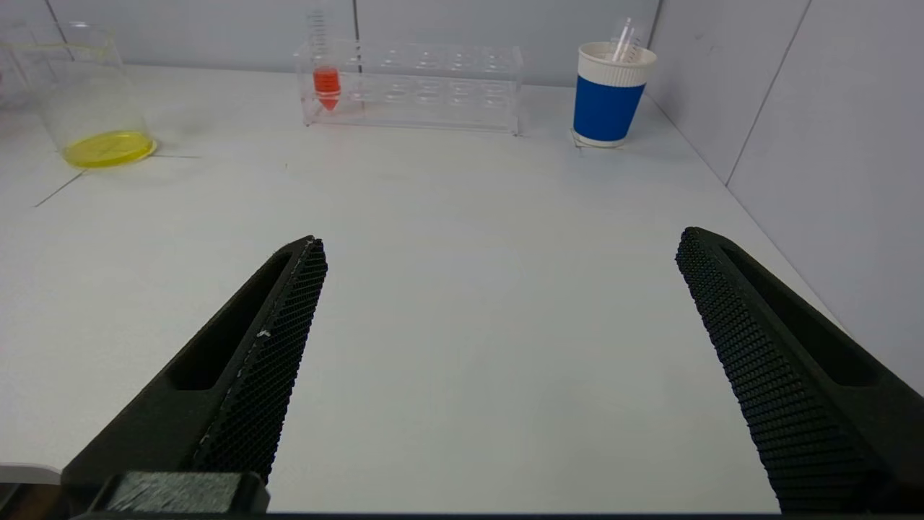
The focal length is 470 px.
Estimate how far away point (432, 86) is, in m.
0.570
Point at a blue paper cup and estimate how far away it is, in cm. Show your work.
Pixel: (611, 81)
Endpoints: (610, 147), (616, 62)
Span in pixels = √((616 − 610)² + (147 − 62)²) = 85 px
True span ≈ 8.7 cm
Depth = focal length × true span / span in pixels = 470 × 8.7 / 85 = 48.1 cm
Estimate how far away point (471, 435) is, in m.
0.234
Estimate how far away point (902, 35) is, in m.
0.278
